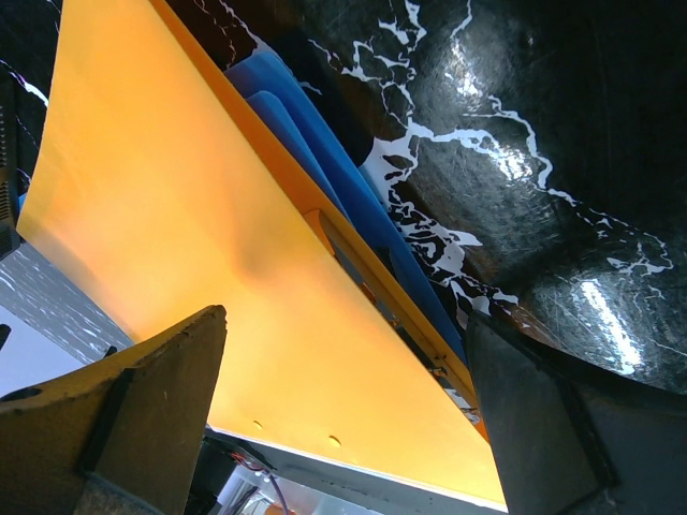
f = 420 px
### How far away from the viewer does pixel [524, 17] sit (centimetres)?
The camera is 7.8cm from pixel [524, 17].

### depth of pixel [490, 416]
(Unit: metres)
0.124m, roughly.

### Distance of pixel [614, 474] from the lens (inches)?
It's 2.6in away.

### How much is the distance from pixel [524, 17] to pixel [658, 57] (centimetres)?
Estimated: 2.4cm.

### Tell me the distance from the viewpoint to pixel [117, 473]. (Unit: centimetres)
It's 8.0cm away.

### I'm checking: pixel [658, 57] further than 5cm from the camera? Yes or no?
yes

